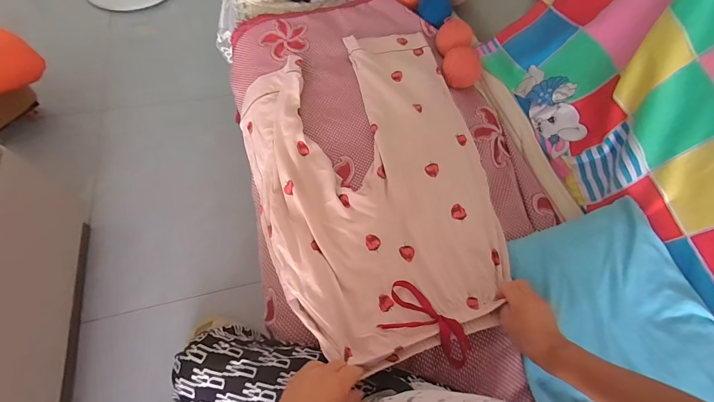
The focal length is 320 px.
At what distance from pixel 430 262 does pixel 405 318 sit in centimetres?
11.1

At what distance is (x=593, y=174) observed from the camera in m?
0.651

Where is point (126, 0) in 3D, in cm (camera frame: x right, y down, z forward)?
(-116.9, -101.8, 163.4)

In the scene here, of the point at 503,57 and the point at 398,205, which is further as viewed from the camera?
the point at 503,57

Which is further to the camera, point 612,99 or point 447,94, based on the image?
point 447,94

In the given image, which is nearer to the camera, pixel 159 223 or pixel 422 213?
pixel 422 213

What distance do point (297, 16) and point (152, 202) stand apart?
778mm

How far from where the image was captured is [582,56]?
67.0cm

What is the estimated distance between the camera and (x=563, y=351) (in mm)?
443

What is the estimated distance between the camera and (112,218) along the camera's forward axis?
1.060m

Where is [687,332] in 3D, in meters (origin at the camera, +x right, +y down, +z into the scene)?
(0.486, 0.193, 0.475)

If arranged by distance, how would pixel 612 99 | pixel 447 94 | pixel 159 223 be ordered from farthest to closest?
pixel 159 223, pixel 447 94, pixel 612 99

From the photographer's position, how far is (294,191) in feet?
2.008

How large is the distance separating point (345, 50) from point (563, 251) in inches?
25.55

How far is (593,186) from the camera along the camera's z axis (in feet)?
2.132

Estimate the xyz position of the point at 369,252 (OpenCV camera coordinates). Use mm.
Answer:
(23, 92, 581)

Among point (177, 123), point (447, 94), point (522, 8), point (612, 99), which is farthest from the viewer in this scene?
point (177, 123)

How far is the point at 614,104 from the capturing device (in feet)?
2.054

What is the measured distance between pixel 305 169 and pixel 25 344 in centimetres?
68.7

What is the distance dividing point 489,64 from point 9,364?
1.279 m

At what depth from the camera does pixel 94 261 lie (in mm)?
1007

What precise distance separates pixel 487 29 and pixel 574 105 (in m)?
0.602

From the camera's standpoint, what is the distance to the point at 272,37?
0.831 meters
